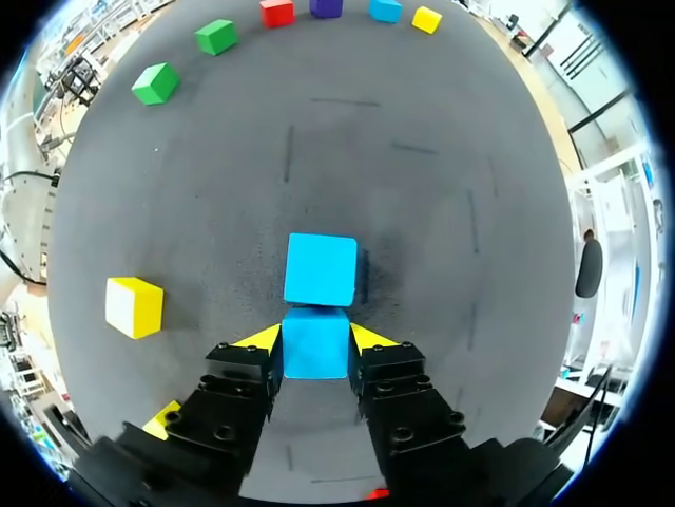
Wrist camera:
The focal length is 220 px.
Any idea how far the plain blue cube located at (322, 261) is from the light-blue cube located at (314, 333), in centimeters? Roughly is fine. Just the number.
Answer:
3
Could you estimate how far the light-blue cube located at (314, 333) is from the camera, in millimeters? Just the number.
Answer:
89
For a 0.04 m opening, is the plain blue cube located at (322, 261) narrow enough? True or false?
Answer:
True
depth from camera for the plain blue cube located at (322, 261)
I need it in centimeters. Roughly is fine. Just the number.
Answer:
9
